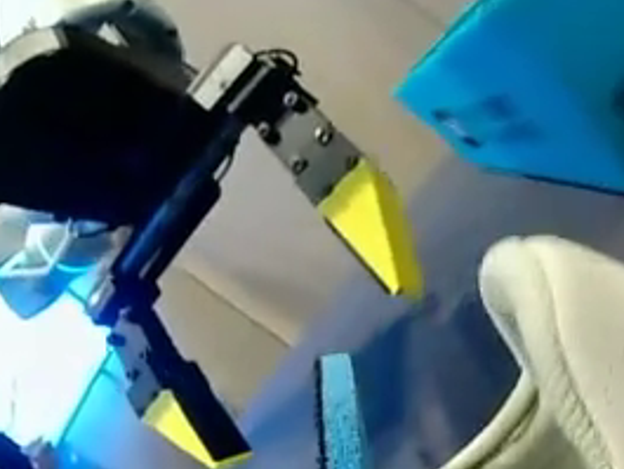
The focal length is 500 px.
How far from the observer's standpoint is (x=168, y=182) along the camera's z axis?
19.5 centimetres

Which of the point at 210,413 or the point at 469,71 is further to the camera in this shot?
the point at 469,71

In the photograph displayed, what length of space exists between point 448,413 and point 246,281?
5.472 ft

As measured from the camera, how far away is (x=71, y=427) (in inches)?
78.10

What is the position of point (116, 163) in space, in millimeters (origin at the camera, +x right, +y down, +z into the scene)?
(-78, -30, 187)

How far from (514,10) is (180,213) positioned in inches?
7.37

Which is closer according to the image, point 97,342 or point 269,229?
point 269,229

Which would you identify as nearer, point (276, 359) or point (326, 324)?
point (326, 324)

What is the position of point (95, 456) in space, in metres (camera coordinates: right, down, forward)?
(-1.058, 0.989, 2.023)

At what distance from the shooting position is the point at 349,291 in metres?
0.775

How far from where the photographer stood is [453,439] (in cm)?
26.1

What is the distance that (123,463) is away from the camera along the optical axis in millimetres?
2054

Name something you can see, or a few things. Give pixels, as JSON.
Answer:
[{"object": "insole", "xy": [344, 432]}]

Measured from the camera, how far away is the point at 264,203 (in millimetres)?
1700

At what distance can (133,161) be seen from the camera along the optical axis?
190 millimetres

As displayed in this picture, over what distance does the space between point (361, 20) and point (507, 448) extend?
1707 mm

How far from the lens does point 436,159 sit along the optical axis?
5.301 feet

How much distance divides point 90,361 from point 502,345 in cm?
199.3
